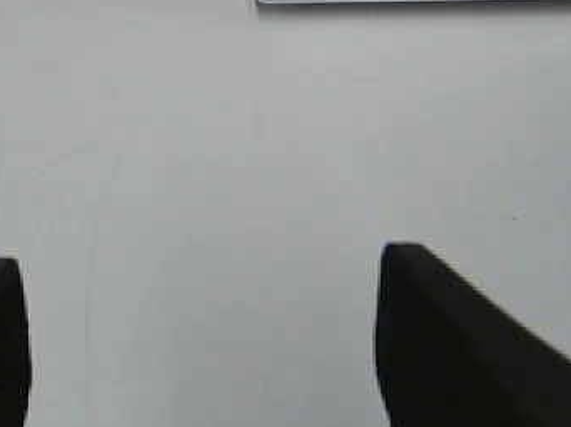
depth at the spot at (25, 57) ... 0.485 meters.
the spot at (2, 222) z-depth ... 0.411 meters.
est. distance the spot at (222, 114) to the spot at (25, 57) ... 0.129 meters.
